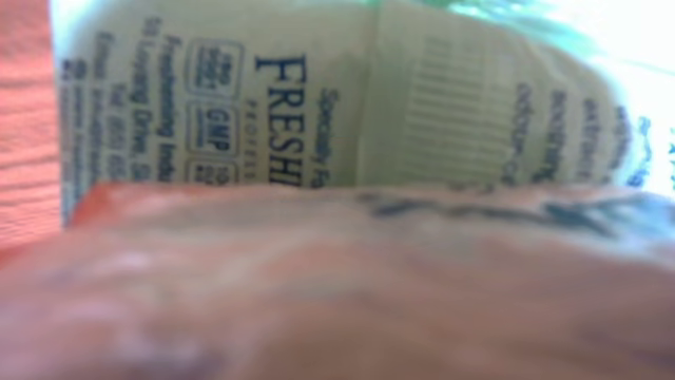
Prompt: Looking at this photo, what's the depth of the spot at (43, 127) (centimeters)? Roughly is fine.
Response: ~14 centimeters.

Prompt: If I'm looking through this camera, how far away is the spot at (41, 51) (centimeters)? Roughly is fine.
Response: ~13 centimeters.

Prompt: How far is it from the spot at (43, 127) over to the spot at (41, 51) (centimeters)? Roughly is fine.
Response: ~3 centimeters.

